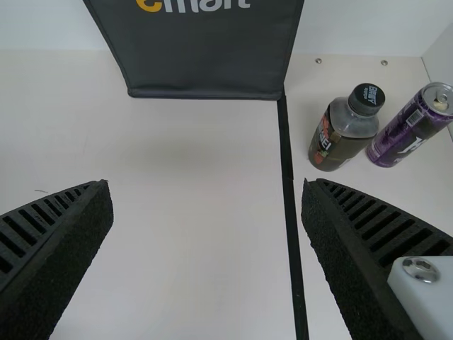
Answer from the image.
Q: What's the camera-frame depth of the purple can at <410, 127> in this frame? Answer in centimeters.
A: roughly 39.2 centimeters
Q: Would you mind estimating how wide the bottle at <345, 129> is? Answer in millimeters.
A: roughly 75 millimeters
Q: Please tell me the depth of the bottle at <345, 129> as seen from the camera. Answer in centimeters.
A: roughly 37.4 centimeters
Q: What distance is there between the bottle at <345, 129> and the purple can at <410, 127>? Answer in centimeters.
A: roughly 10.4 centimeters
